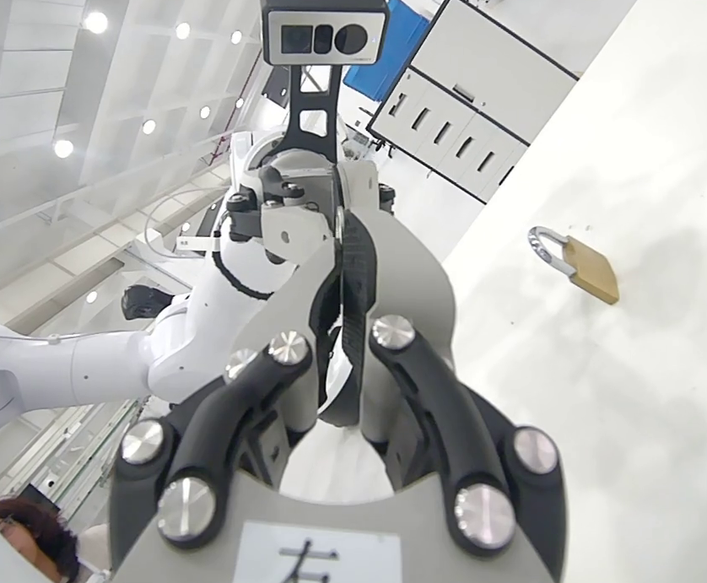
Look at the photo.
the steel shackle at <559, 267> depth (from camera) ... 0.9 feet
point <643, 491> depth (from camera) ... 0.7 feet
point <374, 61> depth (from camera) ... 0.7 feet
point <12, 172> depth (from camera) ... 12.4 feet
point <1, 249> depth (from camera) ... 13.9 feet
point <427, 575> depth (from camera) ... 0.2 feet
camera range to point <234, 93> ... 21.0 feet
